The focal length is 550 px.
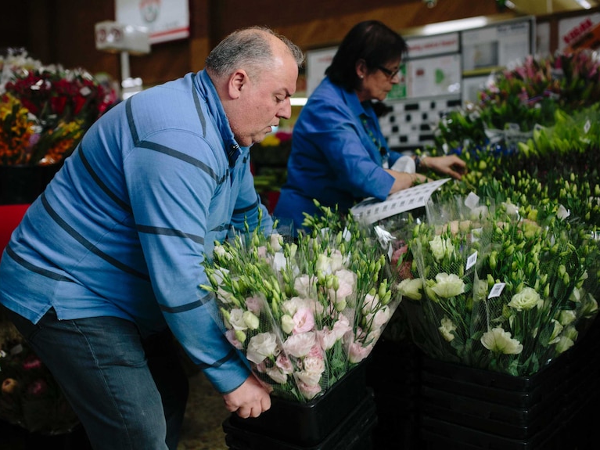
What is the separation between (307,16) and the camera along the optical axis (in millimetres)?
6203

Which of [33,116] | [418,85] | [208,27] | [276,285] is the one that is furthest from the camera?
[208,27]

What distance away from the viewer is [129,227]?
1092 mm

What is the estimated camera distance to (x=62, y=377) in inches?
45.4

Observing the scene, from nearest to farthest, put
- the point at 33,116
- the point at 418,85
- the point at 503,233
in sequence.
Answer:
the point at 503,233 < the point at 33,116 < the point at 418,85

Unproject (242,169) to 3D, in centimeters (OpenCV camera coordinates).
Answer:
(-14, -13, 130)

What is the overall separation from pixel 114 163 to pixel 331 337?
0.52m

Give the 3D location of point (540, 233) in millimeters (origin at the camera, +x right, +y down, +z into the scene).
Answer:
(512, 18, 1162)

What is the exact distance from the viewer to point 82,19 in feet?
28.7

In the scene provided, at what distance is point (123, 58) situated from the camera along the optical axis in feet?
21.4

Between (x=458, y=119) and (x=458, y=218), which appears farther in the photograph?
(x=458, y=119)

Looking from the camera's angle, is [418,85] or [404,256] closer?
[404,256]

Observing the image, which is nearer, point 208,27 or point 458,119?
point 458,119

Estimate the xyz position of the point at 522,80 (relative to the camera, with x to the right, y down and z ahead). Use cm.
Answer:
(107, -69, 263)

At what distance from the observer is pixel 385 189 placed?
1791 mm

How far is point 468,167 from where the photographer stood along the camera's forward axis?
194 cm

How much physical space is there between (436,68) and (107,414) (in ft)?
14.3

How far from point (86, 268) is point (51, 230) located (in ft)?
0.35

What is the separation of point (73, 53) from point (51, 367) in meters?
8.94

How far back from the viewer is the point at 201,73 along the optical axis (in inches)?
45.0

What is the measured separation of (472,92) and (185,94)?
4025 mm

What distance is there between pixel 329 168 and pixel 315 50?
3.86m

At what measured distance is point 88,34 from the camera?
8.71m
